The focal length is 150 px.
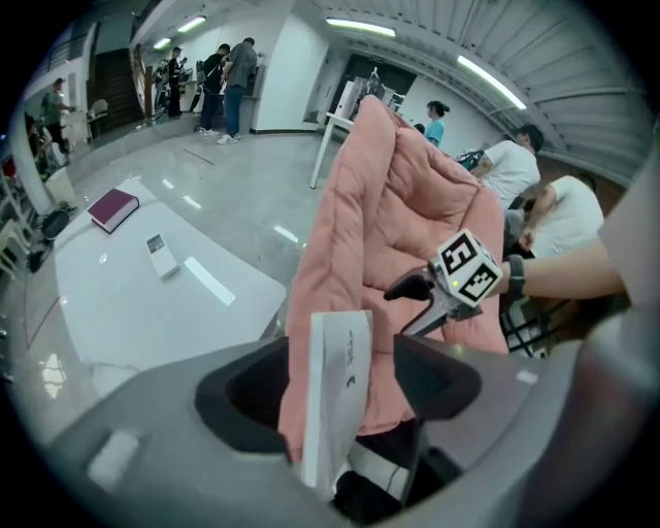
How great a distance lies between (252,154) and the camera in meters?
1.636

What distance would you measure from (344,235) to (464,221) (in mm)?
512

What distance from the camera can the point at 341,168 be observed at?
26.9cm

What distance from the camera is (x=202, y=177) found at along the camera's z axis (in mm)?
1092

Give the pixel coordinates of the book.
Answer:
[335,397]

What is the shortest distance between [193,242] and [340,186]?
408 mm

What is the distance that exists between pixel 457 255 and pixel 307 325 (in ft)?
0.752

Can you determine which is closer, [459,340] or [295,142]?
[459,340]

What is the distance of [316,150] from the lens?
7.989 feet

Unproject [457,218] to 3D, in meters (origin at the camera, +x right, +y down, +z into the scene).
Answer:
(0.427, -0.153, 0.463)

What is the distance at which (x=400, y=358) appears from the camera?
2.96 inches

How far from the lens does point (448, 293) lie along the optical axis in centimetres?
20.7

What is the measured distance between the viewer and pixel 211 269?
0.317 meters

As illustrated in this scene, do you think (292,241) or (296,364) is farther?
(292,241)

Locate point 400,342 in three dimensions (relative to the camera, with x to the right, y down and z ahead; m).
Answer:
(0.035, 0.045, 0.076)

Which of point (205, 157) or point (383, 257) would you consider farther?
point (205, 157)

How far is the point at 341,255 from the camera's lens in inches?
9.75

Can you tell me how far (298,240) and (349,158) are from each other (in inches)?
33.16
